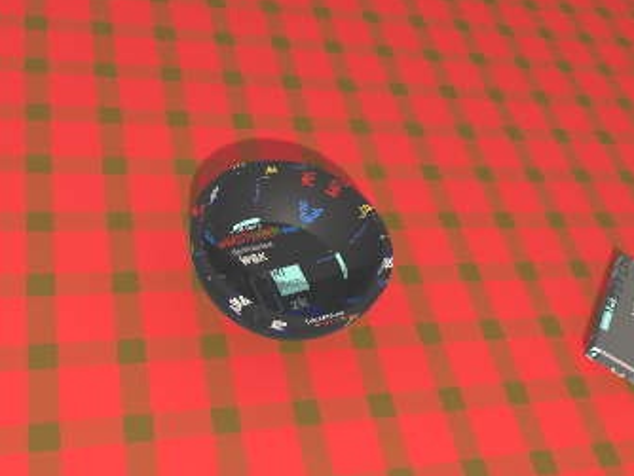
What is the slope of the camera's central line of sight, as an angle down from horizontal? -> 48°.
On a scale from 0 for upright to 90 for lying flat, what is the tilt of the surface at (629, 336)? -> 90°.
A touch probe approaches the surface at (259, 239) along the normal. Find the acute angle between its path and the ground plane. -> 90°.
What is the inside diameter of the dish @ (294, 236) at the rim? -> 0.06 m.
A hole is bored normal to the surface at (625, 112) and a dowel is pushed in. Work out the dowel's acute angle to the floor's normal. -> 0°.
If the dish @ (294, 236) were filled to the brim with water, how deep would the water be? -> 0.02 m.
